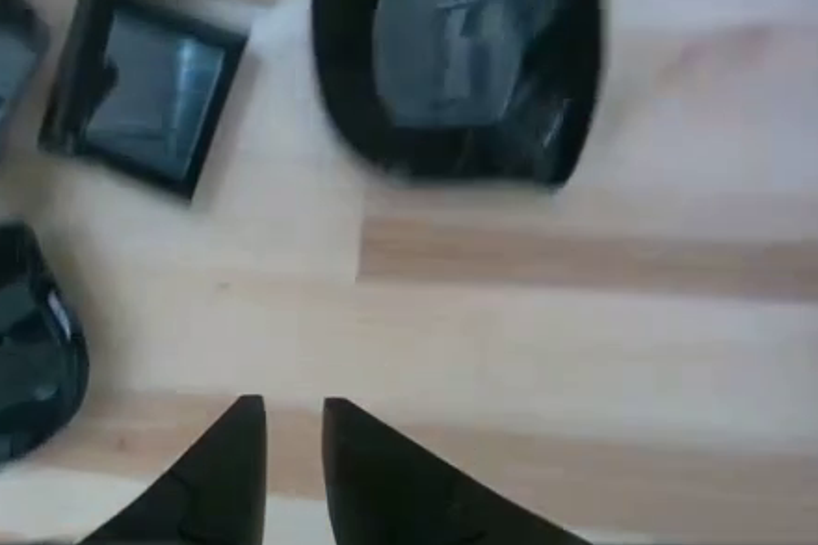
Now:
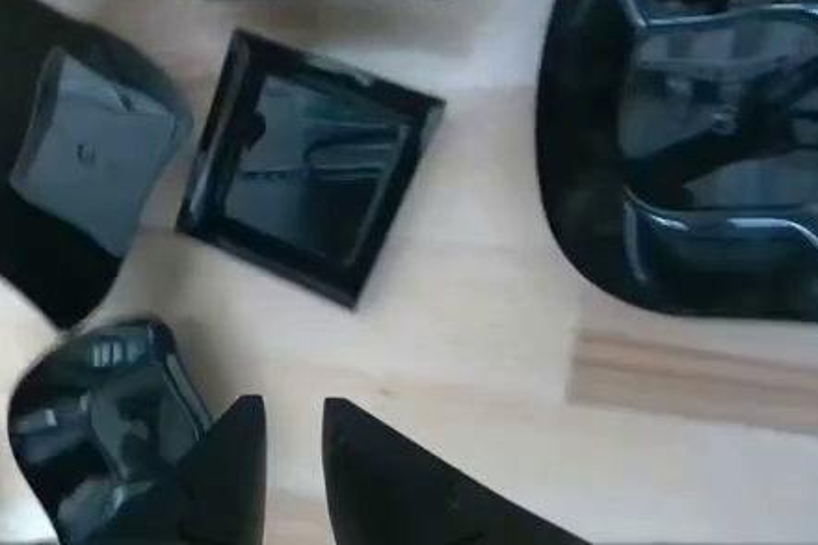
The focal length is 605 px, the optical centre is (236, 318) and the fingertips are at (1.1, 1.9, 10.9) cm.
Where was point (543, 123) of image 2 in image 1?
[316, 44]
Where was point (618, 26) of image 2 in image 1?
out of view
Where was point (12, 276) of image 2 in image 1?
out of view
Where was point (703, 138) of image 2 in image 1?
[434, 60]
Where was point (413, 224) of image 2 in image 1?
[232, 140]
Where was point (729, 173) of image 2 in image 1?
[452, 82]
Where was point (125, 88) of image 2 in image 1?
out of view
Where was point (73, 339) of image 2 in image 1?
out of view
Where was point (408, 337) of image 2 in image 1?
[234, 235]
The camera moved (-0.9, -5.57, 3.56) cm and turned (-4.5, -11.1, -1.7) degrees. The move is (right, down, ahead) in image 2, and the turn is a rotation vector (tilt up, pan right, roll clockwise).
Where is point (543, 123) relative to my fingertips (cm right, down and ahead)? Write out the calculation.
Match in image 1: (316, 44)
Lens distortion: small
With the camera's turn undone = (316, 44) rotated by (4.5, 11.1, 1.7) degrees = (456, -26)
Shift in y = -26 - 123 = -149 px
Pixels from centre = -26 - 318 = -344 px
Depth = (focal length * move down - pixels from centre * move ahead) / shift = (605 * (-5.57) - (-344) * 3.56) / (-149) = (-3369.85 - (-1224.64)) / (-149) = -2145.21 / (-149) = 14.4 cm
Right of the camera = (x - centre x) * depth / focal length = (543 - 236) * 14.4 / 605 = 7.3 cm
Down from the camera = (y - centre y) * depth / focal length = (123 - 318) * 14.4 / 605 = -4.6 cm
Offset = (right, down, depth) - fingertips = (7.3, -4.6, 14.4) - (1.1, 1.9, 10.9) = (6.2, -6.5, 3.5) cm
Would closing now pinch that exact spot? no
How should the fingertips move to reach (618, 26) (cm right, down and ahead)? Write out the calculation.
Match in image 1: out of view, so can't triangulate
Depth: about 13.9 cm
Right of the camera: about 8.9 cm
Down from the camera: about -6.8 cm
Offset = (right, down, depth) - fingertips = (8.9, -6.8, 13.9) - (1.1, 1.9, 10.9) = (7.8, -8.7, 3.0) cm
Would closing now pinch that exact spot? no
